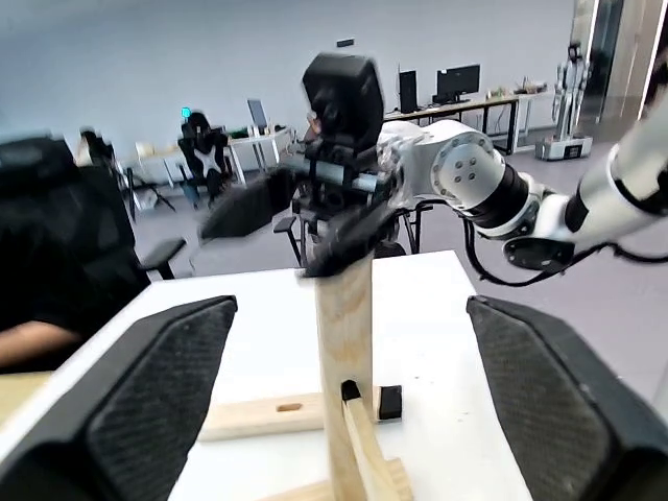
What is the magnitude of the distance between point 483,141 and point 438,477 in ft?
0.977

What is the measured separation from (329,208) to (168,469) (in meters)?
0.175

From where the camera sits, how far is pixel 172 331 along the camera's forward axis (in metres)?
0.069

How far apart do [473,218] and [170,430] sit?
0.305 m

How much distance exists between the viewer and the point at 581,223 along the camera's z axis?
0.273 m

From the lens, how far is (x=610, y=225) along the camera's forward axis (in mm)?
259

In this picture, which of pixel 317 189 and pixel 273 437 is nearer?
pixel 317 189

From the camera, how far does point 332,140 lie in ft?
0.684

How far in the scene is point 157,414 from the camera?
61 mm

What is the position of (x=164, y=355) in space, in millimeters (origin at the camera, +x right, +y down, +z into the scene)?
(-37, 16, 65)

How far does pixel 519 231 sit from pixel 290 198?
0.732 feet

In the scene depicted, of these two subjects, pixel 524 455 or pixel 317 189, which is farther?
pixel 317 189

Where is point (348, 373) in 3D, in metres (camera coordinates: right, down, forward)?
(0.002, 0.066, 0.212)

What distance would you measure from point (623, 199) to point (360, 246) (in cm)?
21.6

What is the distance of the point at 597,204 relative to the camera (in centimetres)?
25.7

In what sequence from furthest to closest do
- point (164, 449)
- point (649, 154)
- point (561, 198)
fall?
point (561, 198) → point (649, 154) → point (164, 449)

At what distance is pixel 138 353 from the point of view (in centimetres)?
6.0

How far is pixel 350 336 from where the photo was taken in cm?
20.3

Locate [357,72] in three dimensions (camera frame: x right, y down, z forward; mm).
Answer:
(7, -118, 184)

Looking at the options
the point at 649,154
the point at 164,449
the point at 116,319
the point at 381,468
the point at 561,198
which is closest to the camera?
the point at 164,449

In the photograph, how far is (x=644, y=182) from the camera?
0.736 ft

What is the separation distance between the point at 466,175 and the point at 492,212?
1.92 inches

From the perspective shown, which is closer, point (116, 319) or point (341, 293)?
point (341, 293)
